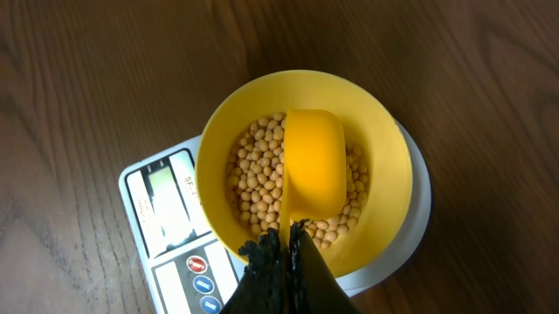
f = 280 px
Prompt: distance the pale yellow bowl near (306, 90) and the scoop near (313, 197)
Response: approximately 75 mm

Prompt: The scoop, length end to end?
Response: approximately 59 mm

